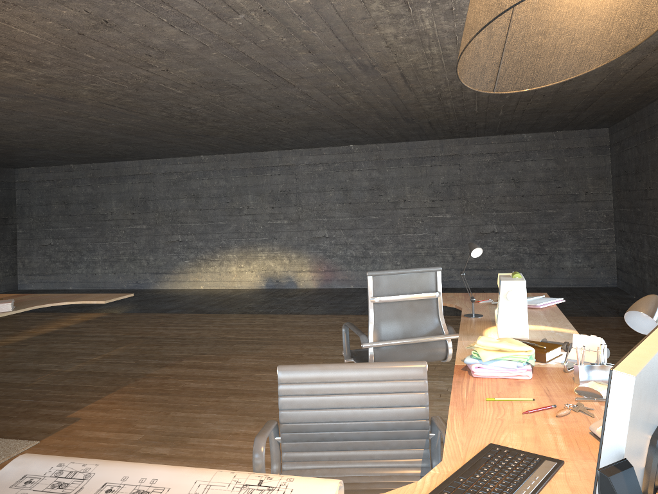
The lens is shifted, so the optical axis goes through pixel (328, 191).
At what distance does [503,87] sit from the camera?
4.22ft

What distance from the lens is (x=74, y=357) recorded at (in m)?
5.62

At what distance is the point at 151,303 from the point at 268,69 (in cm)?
615

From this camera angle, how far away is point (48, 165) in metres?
11.8

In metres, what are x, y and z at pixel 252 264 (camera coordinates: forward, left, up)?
(10.82, 1.47, -1.38)

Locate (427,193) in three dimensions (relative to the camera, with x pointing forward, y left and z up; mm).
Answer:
(10022, -1743, -26)

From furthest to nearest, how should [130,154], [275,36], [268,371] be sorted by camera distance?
[130,154] > [268,371] > [275,36]

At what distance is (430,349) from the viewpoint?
3.13 metres

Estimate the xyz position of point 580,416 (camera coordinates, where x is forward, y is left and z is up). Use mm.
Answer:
(1626, -721, -643)

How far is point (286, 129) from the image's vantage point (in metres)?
8.02

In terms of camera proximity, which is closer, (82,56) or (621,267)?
(82,56)

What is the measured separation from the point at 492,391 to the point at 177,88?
13.6ft

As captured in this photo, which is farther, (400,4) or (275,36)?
(275,36)

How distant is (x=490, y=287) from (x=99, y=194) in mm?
7925

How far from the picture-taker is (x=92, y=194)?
1174cm

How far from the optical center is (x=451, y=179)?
9925mm

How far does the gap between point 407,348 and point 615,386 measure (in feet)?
7.89

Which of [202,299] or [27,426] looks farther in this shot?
[202,299]

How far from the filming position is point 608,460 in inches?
30.2

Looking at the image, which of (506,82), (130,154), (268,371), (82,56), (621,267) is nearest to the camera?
(506,82)

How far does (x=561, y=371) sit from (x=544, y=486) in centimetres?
91

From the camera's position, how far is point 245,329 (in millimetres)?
6629

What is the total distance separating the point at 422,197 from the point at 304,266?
2536 millimetres
